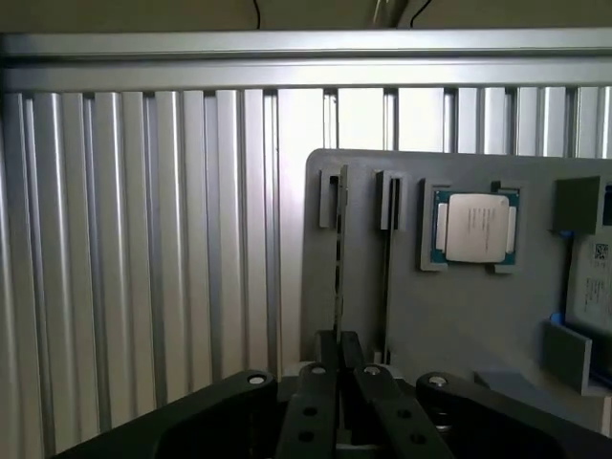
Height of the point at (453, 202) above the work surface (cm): 2.2
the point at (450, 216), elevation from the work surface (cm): 2.2
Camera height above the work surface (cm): 25.1
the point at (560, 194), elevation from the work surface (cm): 1.7
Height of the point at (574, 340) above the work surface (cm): 3.5
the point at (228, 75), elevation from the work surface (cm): 0.0
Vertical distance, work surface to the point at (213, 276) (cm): 0.0
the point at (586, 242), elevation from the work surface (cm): 2.7
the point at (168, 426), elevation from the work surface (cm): 17.4
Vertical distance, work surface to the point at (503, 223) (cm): 2.1
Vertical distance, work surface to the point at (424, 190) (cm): 1.7
